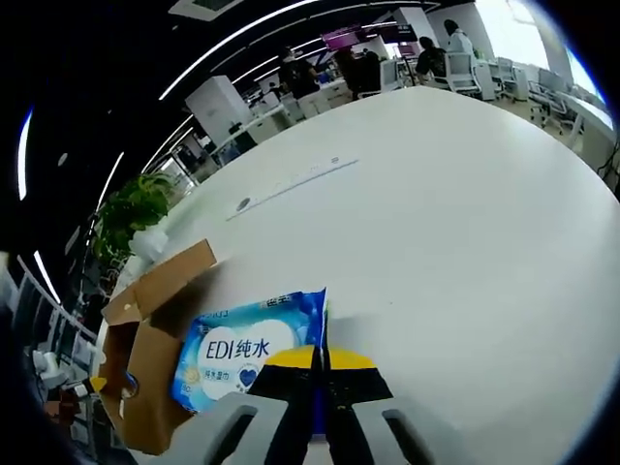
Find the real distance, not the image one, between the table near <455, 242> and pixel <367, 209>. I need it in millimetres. 107
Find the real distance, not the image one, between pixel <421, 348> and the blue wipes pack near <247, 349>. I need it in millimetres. 125
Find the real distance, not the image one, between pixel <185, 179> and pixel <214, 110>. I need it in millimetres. 2089
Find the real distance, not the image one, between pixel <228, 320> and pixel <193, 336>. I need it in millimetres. 60
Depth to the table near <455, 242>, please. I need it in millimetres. 150
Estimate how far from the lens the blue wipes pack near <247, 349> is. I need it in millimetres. 135
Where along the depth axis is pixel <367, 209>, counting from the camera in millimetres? 226
